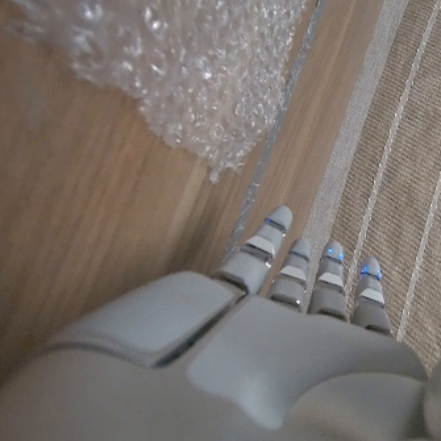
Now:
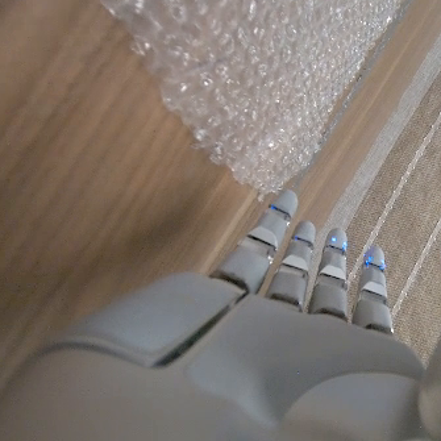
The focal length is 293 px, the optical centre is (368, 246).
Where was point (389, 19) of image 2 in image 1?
out of view
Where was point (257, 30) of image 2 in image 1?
out of view
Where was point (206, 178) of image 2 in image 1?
[84, 122]
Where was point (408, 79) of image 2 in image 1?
[369, 33]
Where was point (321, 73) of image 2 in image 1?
out of view
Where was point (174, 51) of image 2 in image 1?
out of view
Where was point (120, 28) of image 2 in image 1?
out of view
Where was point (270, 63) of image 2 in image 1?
out of view
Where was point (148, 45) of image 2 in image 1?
out of view
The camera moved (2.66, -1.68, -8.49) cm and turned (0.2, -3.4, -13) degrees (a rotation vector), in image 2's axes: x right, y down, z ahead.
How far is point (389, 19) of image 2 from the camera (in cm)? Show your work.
Match in image 1: out of view, so can't triangulate
Depth ≈ 31.3 cm
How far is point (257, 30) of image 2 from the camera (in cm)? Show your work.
Match in image 1: out of view, so can't triangulate
Depth ≈ 15.7 cm
